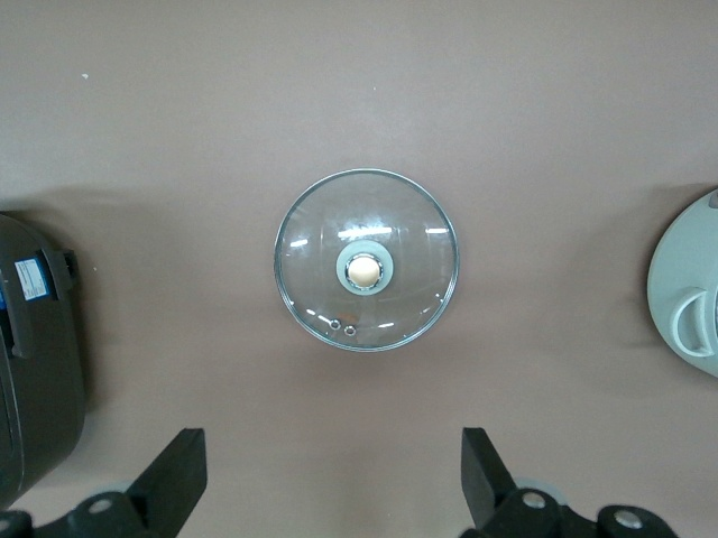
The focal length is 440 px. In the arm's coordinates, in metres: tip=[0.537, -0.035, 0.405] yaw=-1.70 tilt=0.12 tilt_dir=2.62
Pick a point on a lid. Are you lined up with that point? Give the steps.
Lid: pixel (367, 251)
Spot straight below the gripper: (368, 265)
Error right in the image: about -0.002 m
Error up in the image: about 0.013 m
Image right, in the arm's axes = (cos(yaw), sin(yaw)) = (cos(-1.70), sin(-1.70)) = (-0.129, -0.992)
Image up, in the arm's axes = (-sin(yaw), cos(yaw)) = (0.992, -0.129)
Move = error right * image right + error up * image up = -0.002 * (-0.129, -0.992) + 0.013 * (0.992, -0.129) = (0.013, 0.000) m
Goal = tip + move = (0.537, -0.035) + (0.013, 0.000) = (0.550, -0.035) m
Length of the move = sqrt(0.013^2 + 0.000^2) = 0.013 m
Lined up (within 0.02 m)? 0.013 < 0.02, so yes
